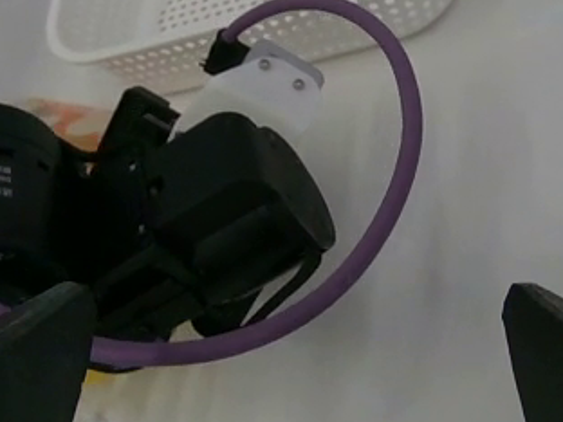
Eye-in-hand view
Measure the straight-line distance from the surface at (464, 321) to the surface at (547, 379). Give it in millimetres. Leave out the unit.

284

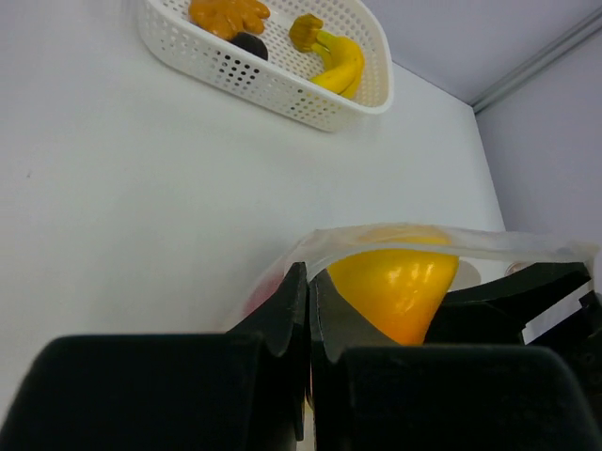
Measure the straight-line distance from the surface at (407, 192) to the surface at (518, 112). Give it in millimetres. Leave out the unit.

409

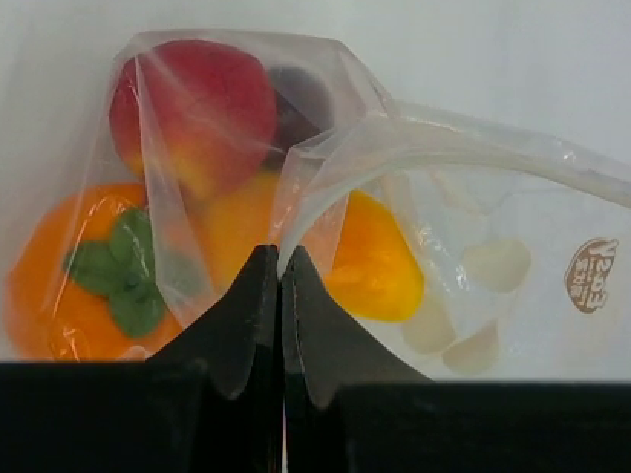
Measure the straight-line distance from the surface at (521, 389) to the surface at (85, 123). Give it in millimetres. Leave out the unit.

266

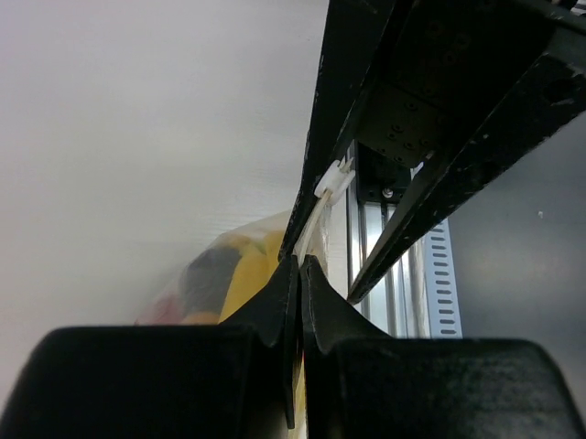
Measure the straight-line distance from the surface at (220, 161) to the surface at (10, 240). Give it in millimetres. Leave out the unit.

220

